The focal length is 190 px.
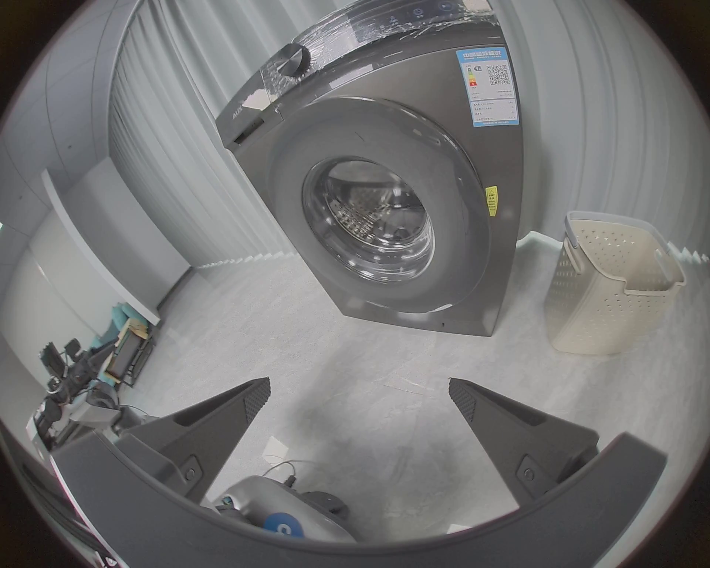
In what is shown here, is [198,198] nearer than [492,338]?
No

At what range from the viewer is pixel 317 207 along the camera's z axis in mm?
455

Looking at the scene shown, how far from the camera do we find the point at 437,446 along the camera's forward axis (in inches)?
15.95

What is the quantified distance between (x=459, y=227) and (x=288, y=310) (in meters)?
0.977

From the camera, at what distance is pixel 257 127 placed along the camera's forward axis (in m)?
0.313

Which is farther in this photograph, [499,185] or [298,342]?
[298,342]

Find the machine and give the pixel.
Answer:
(384,184)

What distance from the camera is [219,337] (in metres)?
1.175

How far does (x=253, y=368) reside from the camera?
0.858 meters

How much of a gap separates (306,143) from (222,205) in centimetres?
154.0

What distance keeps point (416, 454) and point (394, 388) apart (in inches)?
8.56

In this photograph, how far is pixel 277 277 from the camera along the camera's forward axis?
1403mm

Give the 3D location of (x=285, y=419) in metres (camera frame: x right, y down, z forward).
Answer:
(-0.267, 0.526, 0.622)

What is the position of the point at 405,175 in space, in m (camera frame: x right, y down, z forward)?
(0.088, -0.188, 0.301)

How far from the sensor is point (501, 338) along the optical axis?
1.747 feet

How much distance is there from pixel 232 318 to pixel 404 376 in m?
1.279

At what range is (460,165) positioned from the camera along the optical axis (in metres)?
0.250

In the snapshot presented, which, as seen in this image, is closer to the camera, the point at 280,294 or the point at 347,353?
the point at 347,353
